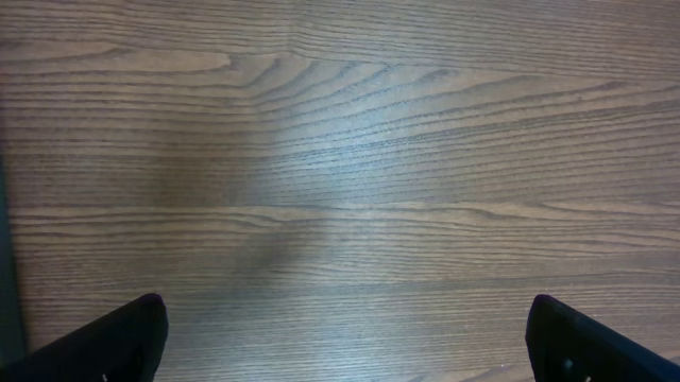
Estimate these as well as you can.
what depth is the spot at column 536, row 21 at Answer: Roughly 31.1 cm
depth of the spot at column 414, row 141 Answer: Roughly 30.1 cm
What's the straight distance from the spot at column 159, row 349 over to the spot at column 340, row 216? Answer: Roughly 20.9 cm
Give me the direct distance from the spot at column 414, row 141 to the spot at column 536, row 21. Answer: Roughly 15.9 cm
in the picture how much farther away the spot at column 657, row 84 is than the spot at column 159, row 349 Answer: Roughly 24.3 cm
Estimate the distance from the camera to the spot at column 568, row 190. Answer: Roughly 33.1 cm
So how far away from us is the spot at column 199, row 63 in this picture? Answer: Roughly 26.8 cm
